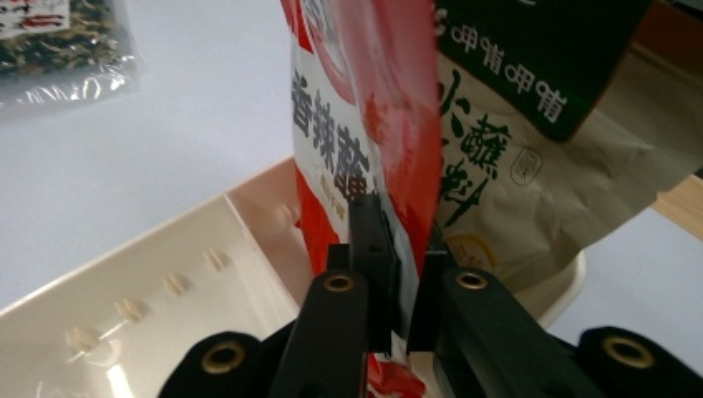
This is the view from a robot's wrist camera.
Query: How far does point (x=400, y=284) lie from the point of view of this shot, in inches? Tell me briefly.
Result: 3.0 inches.
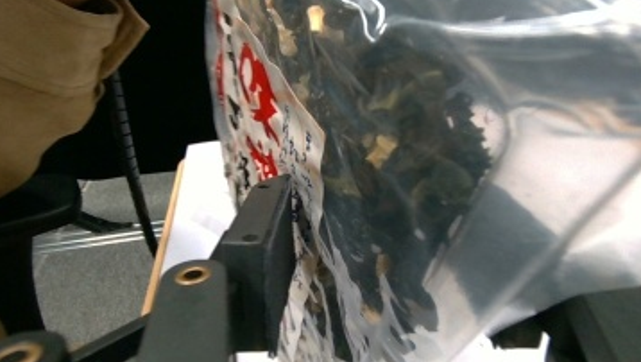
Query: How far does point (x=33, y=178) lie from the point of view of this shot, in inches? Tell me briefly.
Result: 16.6 inches.
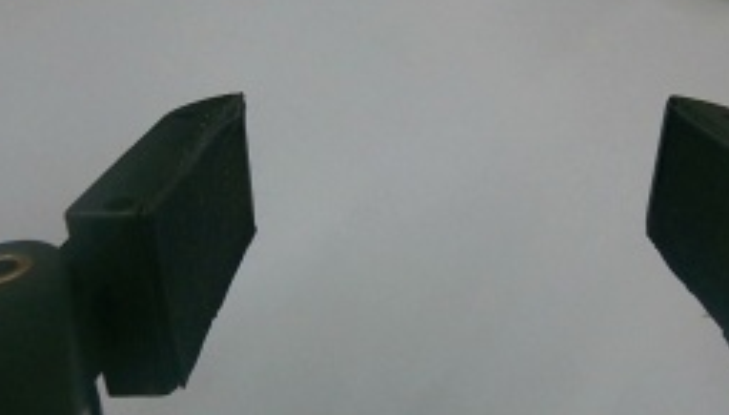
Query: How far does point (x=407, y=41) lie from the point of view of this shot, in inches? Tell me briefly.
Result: 13.5 inches.
